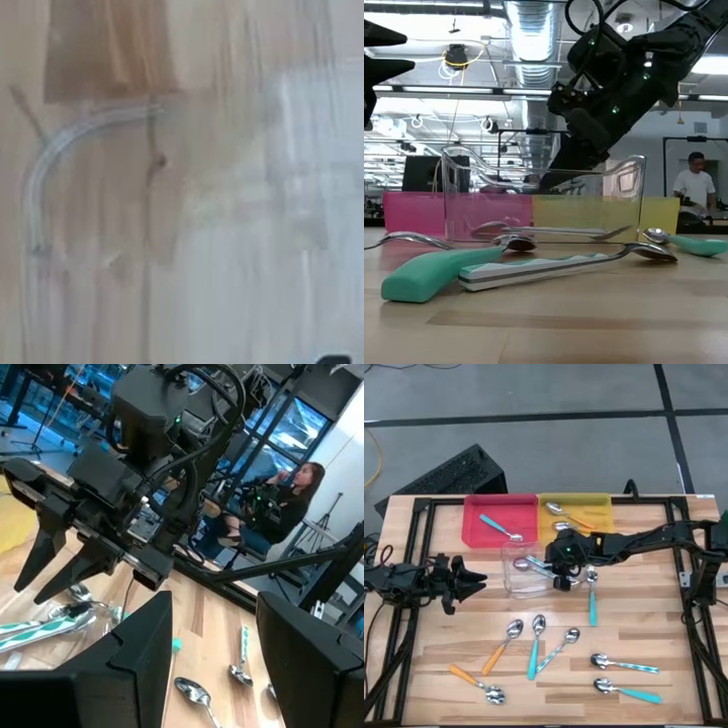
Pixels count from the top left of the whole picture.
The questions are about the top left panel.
Between point (73, 176) and point (353, 322), the one that comes first in depth is point (353, 322).
Between point (255, 290) and point (85, 83), the one that comes first in depth is point (255, 290).
The picture puts point (148, 160) at a depth of 21.9 cm.
The camera is separated from point (46, 137) by 22.8 cm.
The direct distance between point (17, 192) and point (148, 160) works out to 3.7 cm.
